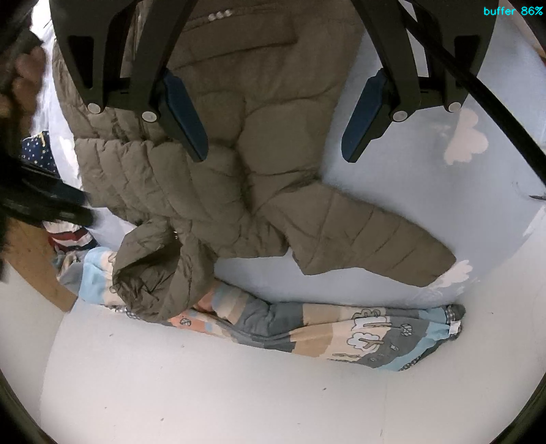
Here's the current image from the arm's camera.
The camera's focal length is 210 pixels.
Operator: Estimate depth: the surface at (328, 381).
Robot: I'd say 30.5 inches.
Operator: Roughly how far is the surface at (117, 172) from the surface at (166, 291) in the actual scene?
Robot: The distance is about 12.8 inches.
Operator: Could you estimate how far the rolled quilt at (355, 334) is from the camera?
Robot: It's 21.2 inches away.
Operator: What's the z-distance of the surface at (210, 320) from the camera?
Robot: Estimated at 23.2 inches.
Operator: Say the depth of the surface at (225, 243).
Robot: About 15.6 inches.
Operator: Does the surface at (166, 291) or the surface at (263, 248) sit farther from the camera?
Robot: I'd go with the surface at (166, 291).
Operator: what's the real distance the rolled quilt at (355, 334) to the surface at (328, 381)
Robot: roughly 20.1 inches
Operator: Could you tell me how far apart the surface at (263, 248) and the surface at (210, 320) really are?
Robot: Close to 15.0 inches.
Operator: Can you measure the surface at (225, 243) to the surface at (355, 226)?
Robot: Approximately 9.4 inches.
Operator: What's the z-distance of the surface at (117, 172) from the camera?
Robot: That's 11.5 inches.
